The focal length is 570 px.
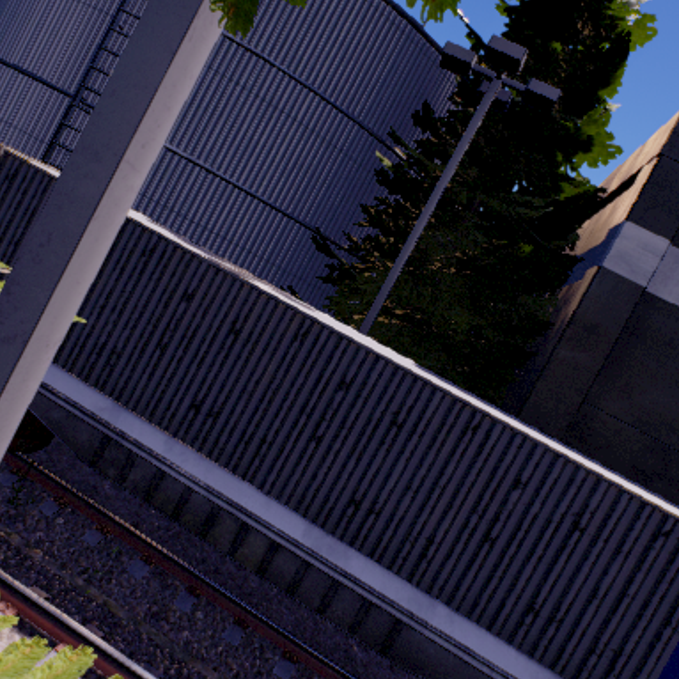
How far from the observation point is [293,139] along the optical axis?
1455cm

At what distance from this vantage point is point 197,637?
23.8 ft

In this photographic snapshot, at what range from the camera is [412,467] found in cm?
740

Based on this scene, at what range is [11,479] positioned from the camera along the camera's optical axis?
8.18 m

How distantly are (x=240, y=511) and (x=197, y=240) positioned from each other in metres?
8.76

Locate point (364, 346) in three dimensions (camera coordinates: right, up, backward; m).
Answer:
(0.32, -0.08, -7.48)

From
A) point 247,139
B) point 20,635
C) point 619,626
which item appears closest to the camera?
point 20,635

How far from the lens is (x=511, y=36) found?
1390 centimetres

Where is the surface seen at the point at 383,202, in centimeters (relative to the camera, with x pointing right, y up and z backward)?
(112, 346, -1419)

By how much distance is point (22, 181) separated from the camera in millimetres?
8341

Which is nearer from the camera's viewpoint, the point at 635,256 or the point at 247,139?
the point at 635,256

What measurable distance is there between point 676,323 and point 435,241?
568cm

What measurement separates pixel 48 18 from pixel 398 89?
924cm

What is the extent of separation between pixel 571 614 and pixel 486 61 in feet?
30.1

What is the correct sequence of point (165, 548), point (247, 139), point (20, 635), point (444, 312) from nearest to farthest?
1. point (20, 635)
2. point (165, 548)
3. point (444, 312)
4. point (247, 139)

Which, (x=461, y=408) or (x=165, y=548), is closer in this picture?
(x=461, y=408)

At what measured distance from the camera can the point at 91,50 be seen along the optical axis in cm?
1386

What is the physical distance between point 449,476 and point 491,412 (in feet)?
3.52

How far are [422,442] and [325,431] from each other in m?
1.28

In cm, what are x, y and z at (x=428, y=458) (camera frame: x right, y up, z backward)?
(113, -151, -734)

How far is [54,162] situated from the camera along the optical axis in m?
14.0

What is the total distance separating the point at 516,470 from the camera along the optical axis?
23.6 ft

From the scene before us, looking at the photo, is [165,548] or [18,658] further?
[165,548]
